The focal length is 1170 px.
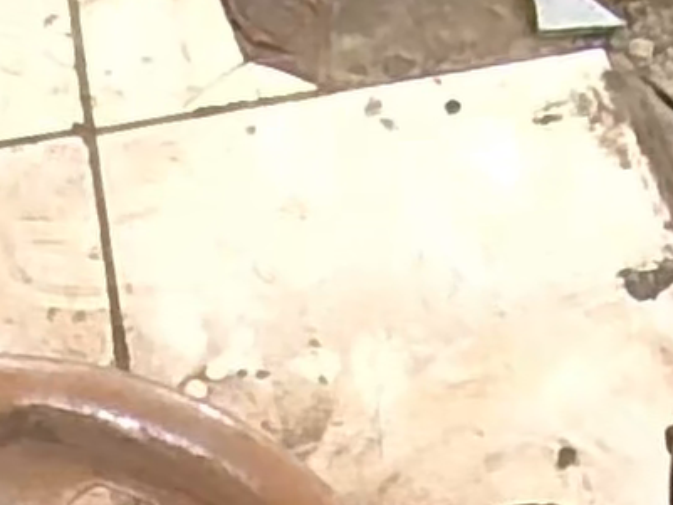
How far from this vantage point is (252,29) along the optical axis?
36.12 inches

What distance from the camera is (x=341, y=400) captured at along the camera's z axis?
762mm

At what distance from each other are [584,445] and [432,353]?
11.2 cm

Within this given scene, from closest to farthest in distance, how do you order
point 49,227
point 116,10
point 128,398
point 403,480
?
point 128,398 < point 403,480 < point 49,227 < point 116,10

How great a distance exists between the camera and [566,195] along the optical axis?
0.842m

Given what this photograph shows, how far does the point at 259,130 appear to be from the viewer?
2.847 feet

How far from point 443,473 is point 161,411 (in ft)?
1.368

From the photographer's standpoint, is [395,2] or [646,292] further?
[395,2]

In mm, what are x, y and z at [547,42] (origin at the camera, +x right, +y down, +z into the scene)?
(165, -163, 916)

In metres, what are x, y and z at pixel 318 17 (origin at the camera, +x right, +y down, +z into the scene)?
(-0.015, -0.186, 0.925)

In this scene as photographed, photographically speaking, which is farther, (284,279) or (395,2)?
(395,2)

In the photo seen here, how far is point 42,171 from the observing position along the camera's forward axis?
85.0 cm

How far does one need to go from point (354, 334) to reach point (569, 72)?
273 millimetres

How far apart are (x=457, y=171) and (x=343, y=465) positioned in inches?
9.24

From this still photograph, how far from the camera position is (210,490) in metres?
0.345

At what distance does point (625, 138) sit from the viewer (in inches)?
34.02

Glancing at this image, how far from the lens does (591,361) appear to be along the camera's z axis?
782 mm

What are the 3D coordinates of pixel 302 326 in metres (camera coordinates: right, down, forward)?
(-0.023, 0.050, 0.790)

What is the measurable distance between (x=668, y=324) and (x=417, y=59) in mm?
277

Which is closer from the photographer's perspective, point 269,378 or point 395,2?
point 269,378

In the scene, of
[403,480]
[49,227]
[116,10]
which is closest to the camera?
[403,480]

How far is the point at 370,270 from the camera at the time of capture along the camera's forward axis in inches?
31.87

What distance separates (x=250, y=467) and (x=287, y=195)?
1.660 feet
